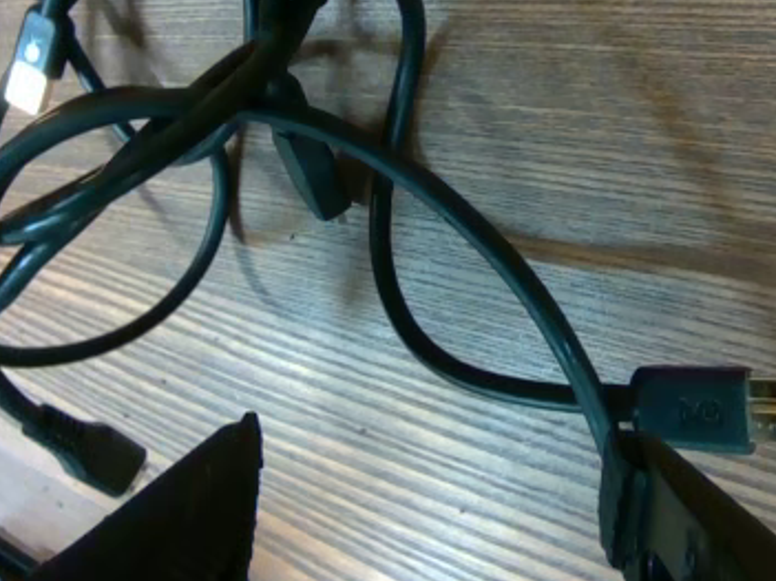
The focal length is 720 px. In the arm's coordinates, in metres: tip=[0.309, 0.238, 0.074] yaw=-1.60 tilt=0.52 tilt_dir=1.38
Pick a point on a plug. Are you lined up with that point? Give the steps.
Plug: pixel (710, 409)
Spot straight below the gripper: (627, 242)
Gap right in the image: about 0.027 m
Gap up in the image: about -0.011 m
Image right, in the arm's axes = (cos(yaw), sin(yaw)) = (cos(-1.60), sin(-1.60)) = (-0.029, -1.000)
Image up, in the arm's axes = (-sin(yaw), cos(yaw)) = (1.000, -0.029)
Move = gap right * image right + gap up * image up = 0.027 * (-0.029, -1.000) + (-0.011) * (1.000, -0.029) = (-0.012, -0.027) m
Target = tip + move = (0.309, 0.238) + (-0.012, -0.027) = (0.297, 0.211) m
Distance to move = sqrt((-0.012)^2 + (-0.027)^2) = 0.030 m
Lined up (within 0.02 m)? 0.030 >= 0.02, so no
